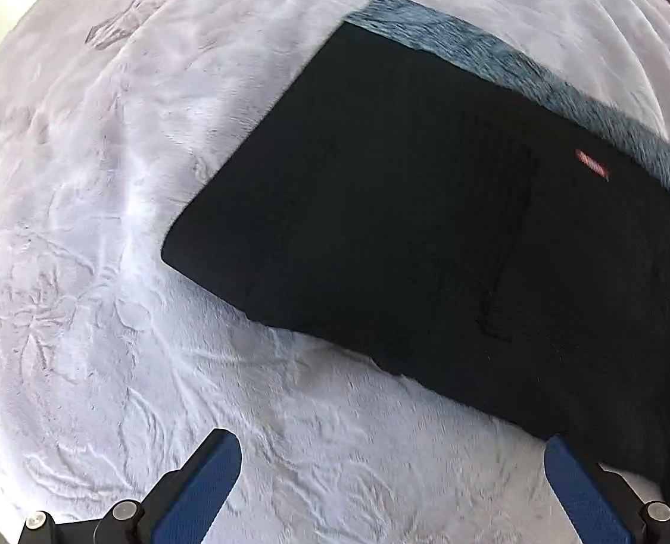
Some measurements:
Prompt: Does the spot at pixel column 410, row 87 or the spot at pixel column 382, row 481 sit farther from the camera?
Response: spot at pixel column 410, row 87

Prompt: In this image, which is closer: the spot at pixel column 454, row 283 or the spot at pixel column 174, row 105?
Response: spot at pixel column 454, row 283

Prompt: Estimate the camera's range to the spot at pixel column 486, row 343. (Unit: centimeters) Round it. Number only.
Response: 15

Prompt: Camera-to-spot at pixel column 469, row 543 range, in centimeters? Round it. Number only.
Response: 13

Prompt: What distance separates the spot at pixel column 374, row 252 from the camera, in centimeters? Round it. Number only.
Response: 16

